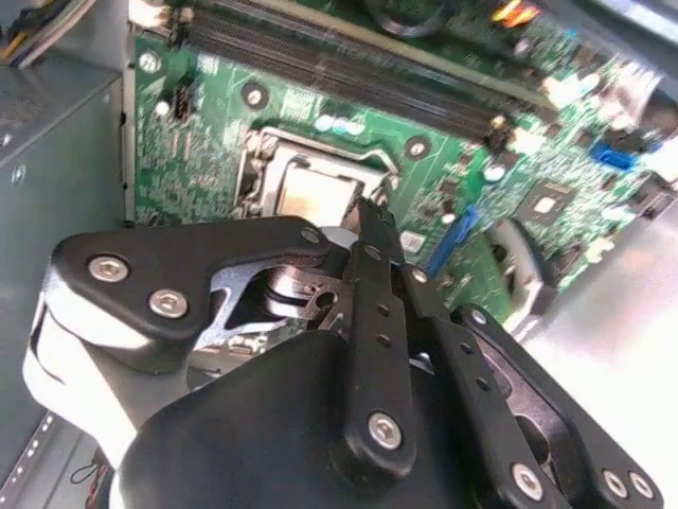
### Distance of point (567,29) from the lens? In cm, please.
I'd estimate 10.1cm.

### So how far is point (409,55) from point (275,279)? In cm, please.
roughly 8.2cm

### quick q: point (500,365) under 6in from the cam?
Yep

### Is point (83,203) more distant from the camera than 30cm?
Nope

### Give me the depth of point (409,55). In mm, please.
That's 131mm.

